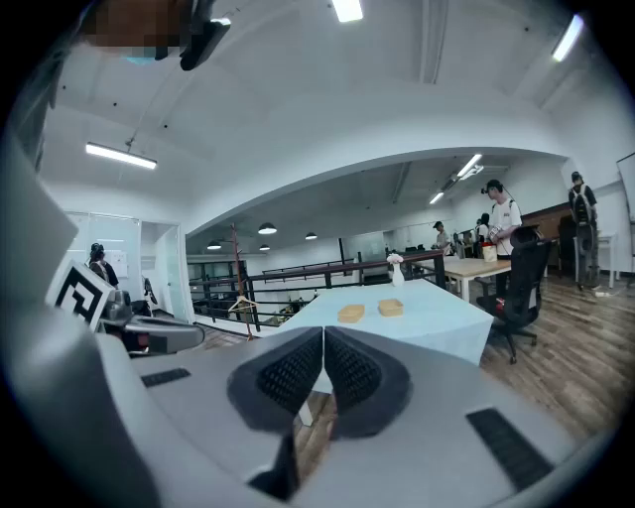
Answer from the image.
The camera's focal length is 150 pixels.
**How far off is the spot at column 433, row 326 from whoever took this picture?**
1.6 feet

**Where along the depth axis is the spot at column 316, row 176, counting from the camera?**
5.8 feet

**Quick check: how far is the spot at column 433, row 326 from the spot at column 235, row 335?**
9.0 feet

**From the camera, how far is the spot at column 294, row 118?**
6.2 feet

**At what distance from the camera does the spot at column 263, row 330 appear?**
6.8 feet

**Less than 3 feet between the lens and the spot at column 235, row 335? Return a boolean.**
False

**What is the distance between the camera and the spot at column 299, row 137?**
6.1 feet

